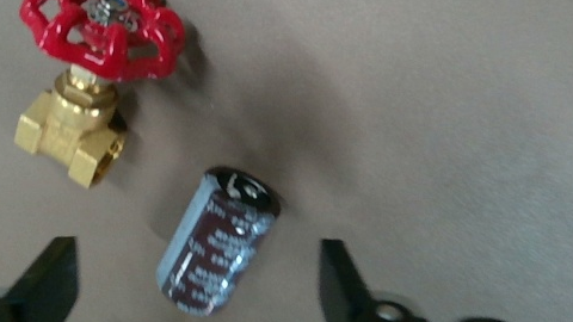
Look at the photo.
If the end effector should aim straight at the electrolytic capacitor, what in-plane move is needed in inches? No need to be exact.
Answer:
0 inches to the right; 1 inch up
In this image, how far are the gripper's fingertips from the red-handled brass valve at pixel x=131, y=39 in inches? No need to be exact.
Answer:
~3 inches
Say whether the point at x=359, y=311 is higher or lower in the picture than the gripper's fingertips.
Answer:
lower
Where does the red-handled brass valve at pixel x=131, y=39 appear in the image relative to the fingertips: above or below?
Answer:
above
